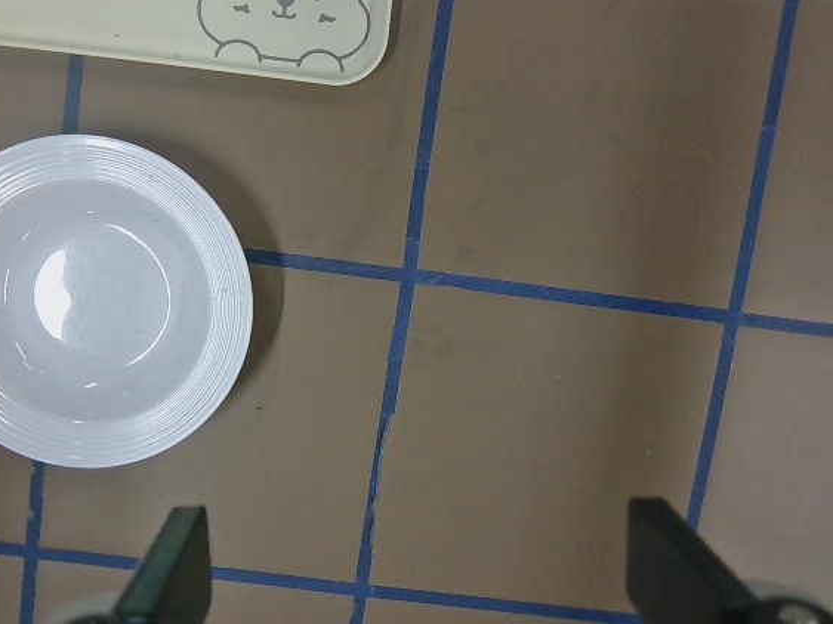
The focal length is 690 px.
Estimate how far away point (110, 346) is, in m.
0.483
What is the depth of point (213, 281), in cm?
45.8
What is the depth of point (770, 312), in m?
0.496
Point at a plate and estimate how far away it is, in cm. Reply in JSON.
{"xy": [82, 283], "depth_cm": 47.6}
